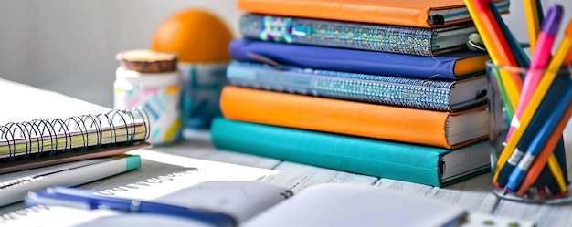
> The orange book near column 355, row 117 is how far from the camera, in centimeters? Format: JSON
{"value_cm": 112.7}
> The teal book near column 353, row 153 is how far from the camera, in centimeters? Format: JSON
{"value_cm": 113.0}
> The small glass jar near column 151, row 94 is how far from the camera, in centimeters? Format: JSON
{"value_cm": 122.8}
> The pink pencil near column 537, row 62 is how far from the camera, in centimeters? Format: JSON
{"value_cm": 98.8}
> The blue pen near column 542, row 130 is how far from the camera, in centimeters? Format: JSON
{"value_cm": 99.8}
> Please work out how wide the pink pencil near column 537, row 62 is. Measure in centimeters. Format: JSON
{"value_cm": 1.1}
